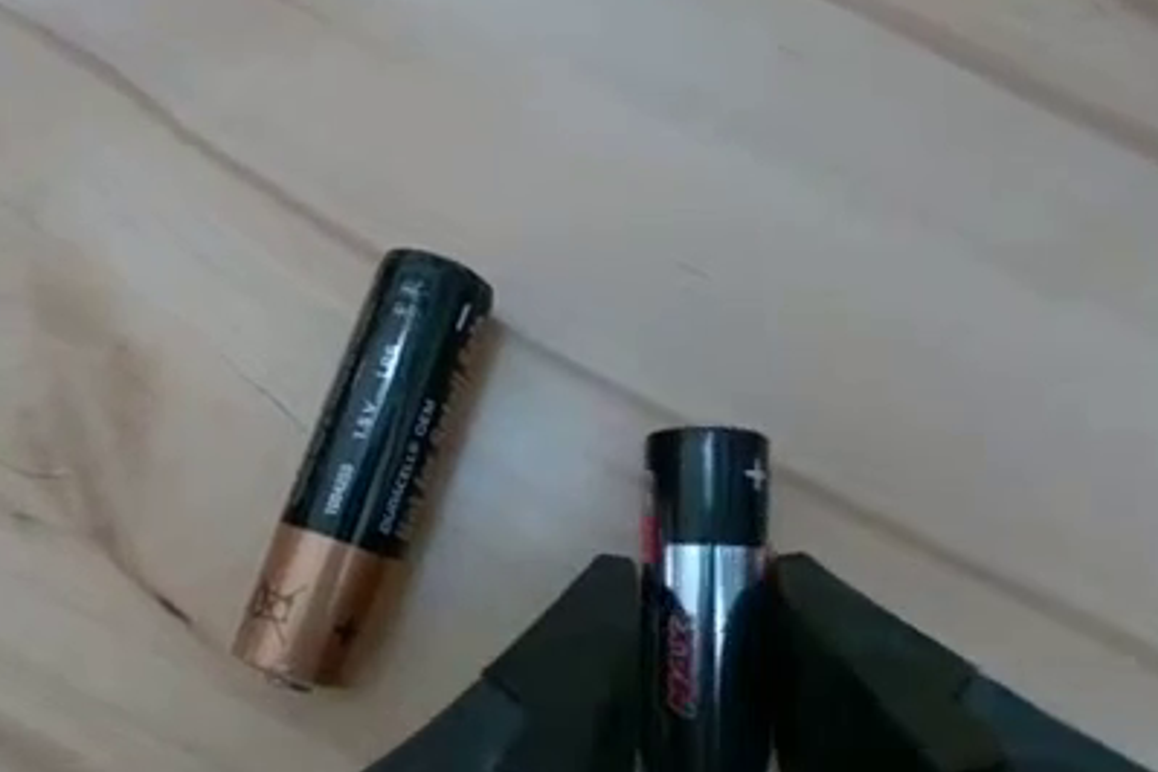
1. If you had to point to where the copper-and-black battery near (361, 465) isn't, would you point left or right of centre?
Right.
2. Which side of the copper-and-black battery near (361, 465), right or left, should a spoon go if it must sit between the copper-and-black battery near (361, 465) and the silver-and-red battery near (700, 538) in the picture?
Right.
